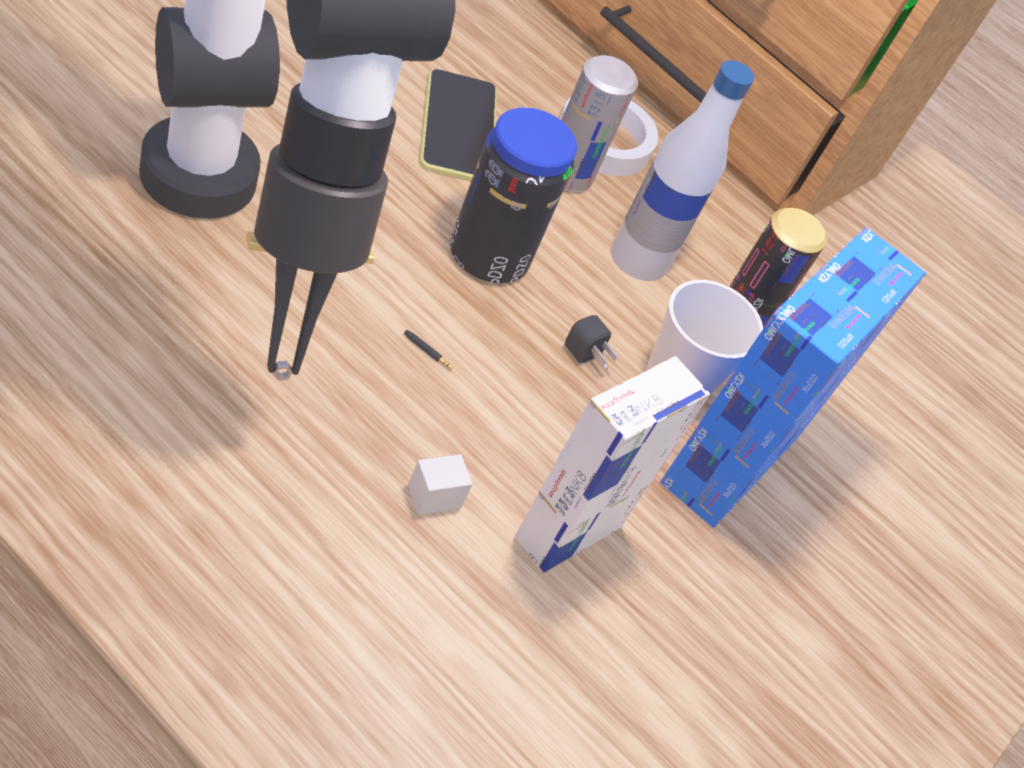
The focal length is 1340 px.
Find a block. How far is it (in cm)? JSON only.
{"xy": [439, 484], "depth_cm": 101.8}
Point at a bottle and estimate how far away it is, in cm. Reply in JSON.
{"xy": [680, 180], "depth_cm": 117.7}
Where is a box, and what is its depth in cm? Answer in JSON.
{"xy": [790, 374], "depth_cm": 97.9}
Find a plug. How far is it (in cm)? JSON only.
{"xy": [426, 348], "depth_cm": 113.6}
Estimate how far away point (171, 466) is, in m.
1.00
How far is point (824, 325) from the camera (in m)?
0.97
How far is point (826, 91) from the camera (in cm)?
129.3
